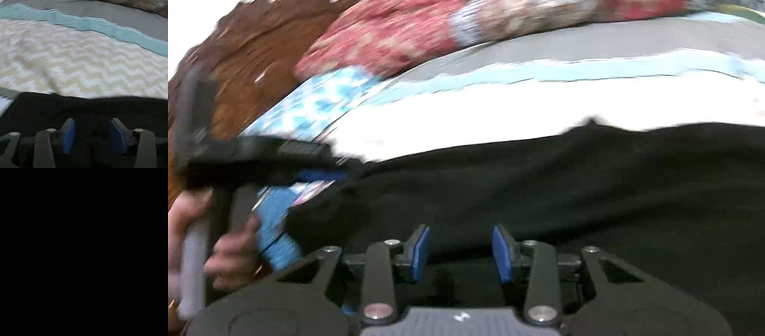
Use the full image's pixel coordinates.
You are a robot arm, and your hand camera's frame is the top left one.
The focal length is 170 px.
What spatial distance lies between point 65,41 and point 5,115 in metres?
0.24

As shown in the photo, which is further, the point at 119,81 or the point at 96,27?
the point at 96,27

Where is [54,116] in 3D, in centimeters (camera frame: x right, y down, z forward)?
(-3.5, 3.9, 19.7)

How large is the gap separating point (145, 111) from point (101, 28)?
0.937 feet

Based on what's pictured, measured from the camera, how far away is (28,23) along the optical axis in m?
0.42

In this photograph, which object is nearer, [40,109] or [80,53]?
[40,109]

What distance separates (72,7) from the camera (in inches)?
20.91

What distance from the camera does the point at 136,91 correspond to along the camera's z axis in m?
0.30

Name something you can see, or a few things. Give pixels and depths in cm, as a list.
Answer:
- chevron-patterned bedspread (68, 54): 34.3 cm

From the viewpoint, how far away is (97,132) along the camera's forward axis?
0.20m

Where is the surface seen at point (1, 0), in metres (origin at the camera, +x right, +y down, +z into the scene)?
(-0.328, -0.321, 0.541)

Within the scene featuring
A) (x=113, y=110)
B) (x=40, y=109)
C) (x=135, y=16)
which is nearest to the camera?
(x=40, y=109)

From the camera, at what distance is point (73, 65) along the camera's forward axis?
318 millimetres

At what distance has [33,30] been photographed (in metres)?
0.39

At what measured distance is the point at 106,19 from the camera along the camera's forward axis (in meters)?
0.49

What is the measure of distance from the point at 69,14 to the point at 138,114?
0.38 m

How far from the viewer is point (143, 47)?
42.2 centimetres

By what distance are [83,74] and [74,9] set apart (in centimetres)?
32.0
